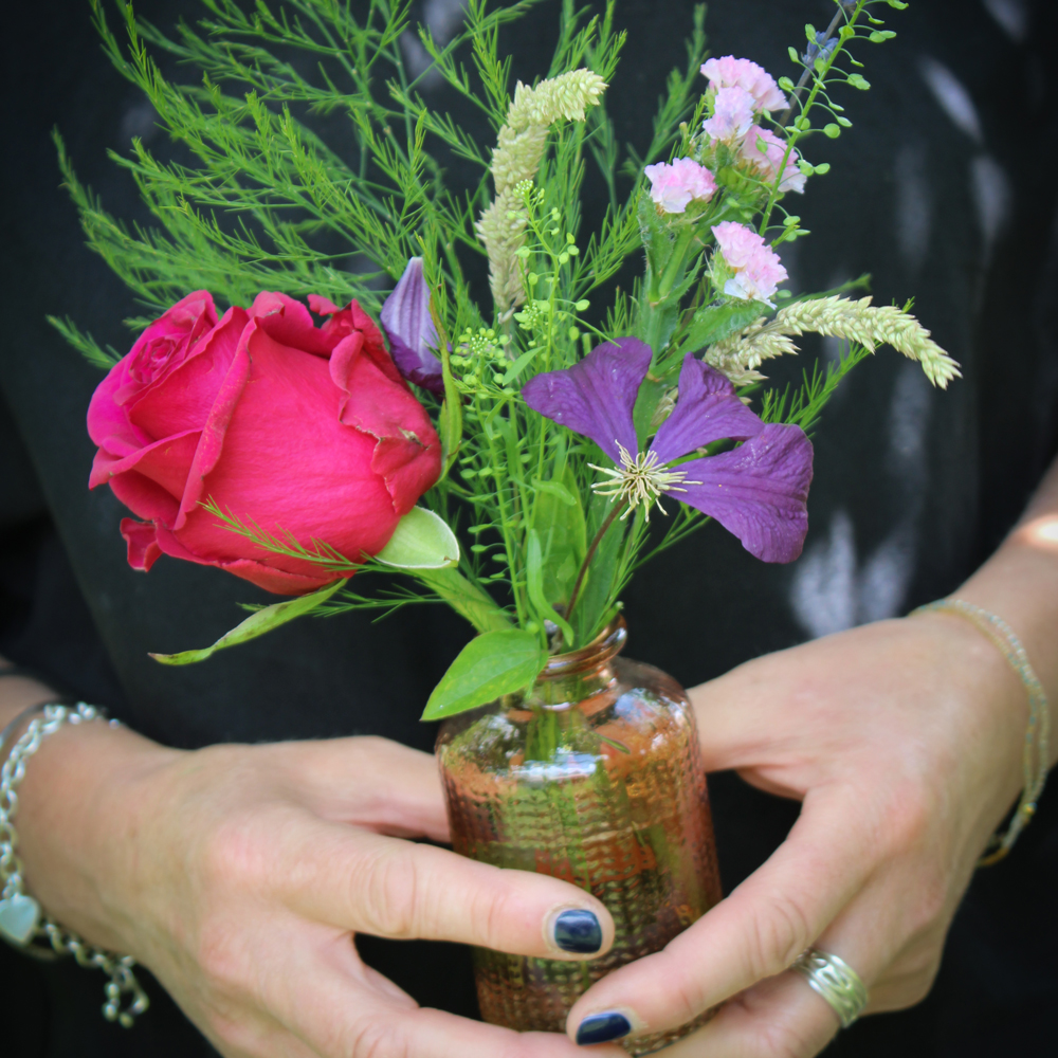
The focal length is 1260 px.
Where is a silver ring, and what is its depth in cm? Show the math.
Pixel: (834, 983)
Edge pixels: (803, 951), (861, 1013)
Apparent size = sqrt((861 - 803)^2 + (1013 - 951)^2) = 85 px
Real size ≈ 2.2 cm
Depth = focal length * real size / apparent size = 1260 * 2.2 / 85 = 32.6 cm
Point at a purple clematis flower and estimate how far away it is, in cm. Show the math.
Pixel: (693, 424)
Edge pixels: (549, 371), (807, 513)
Apparent size = sqrt((807 - 549)^2 + (513 - 371)^2) = 294 px
Real size ≈ 5.8 cm
Depth = focal length * real size / apparent size = 1260 * 5.8 / 294 = 24.9 cm
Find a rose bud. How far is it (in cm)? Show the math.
Pixel: (259, 437)
Edge pixels: (88, 427), (437, 447)
Apparent size = sqrt((437 - 88)^2 + (447 - 427)^2) = 350 px
Real size ≈ 7.0 cm
Depth = focal length * real size / apparent size = 1260 * 7.0 / 350 = 25.2 cm
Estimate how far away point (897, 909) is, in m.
0.334
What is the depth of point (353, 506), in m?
0.253
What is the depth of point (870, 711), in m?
0.349
